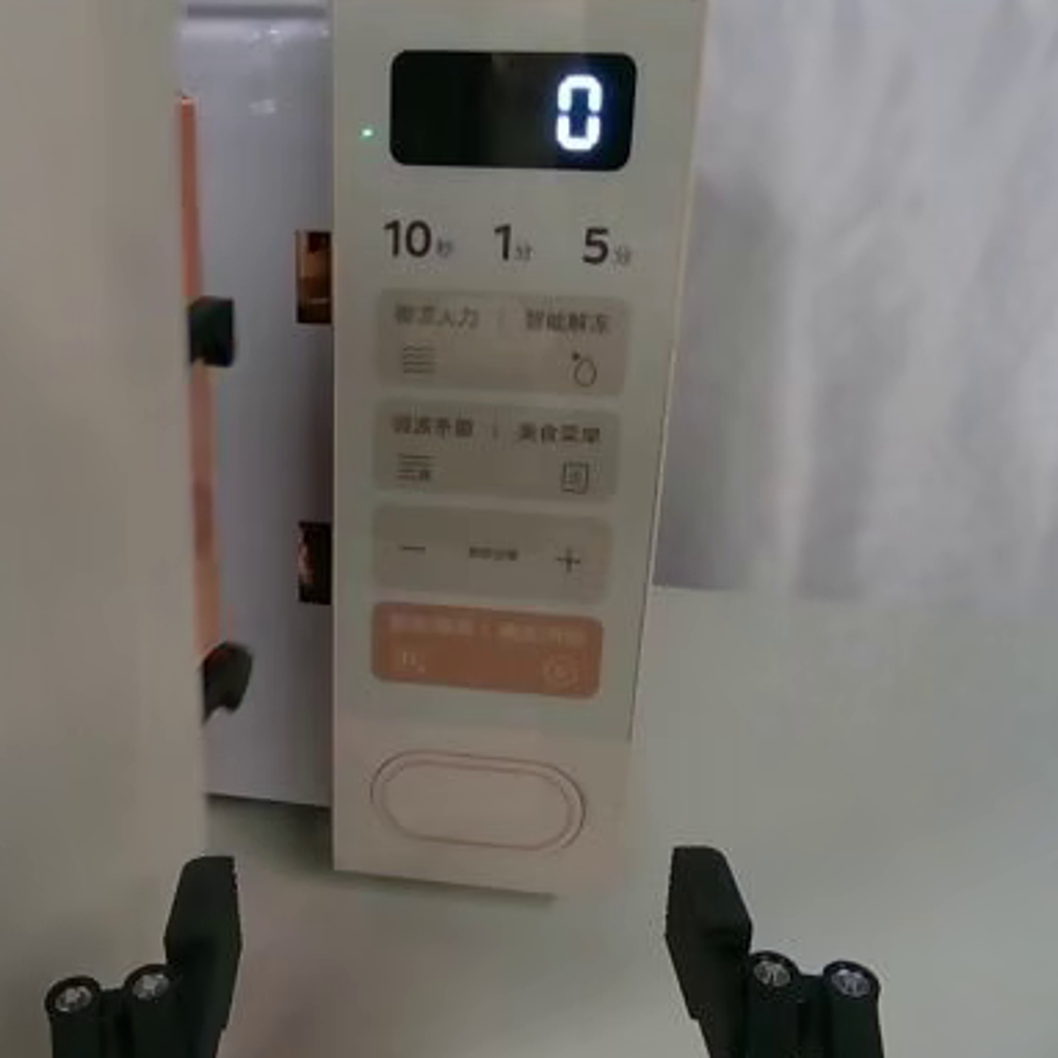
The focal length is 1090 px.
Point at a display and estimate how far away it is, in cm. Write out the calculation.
Location: (468, 109)
Edge pixels: (390, 108), (633, 112)
Apparent size = √((633 - 390)² + (112 - 108)²) = 243 px
Actual size ≈ 5.2 cm
Depth = focal length × actual size / apparent size = 1090 × 5.2 / 243 = 23.3 cm
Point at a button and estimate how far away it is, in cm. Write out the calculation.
Location: (437, 794)
Edge pixels: (373, 791), (584, 812)
Apparent size = √((584 - 373)² + (812 - 791)²) = 212 px
Actual size ≈ 5.7 cm
Depth = focal length × actual size / apparent size = 1090 × 5.7 / 212 = 29.3 cm
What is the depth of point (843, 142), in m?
0.542
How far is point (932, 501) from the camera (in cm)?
59.5
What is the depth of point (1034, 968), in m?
0.302
